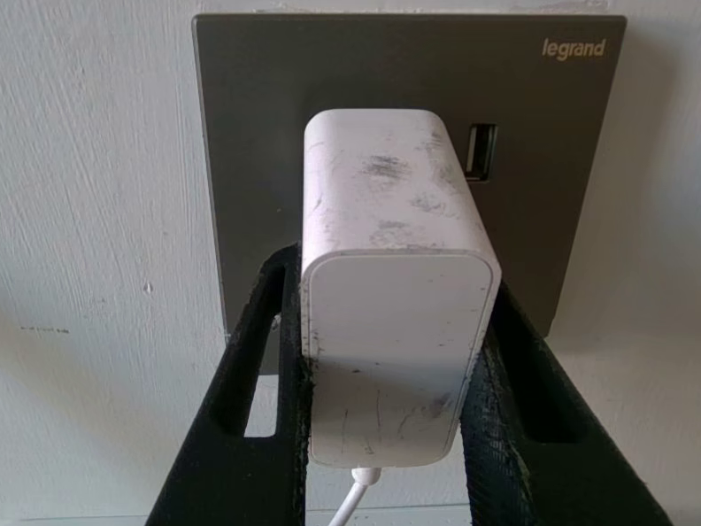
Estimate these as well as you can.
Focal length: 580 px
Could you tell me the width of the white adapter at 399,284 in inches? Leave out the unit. 1.2
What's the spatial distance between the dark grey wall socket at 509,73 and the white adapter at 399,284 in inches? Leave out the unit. 2.4
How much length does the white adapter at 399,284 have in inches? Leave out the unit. 2.9
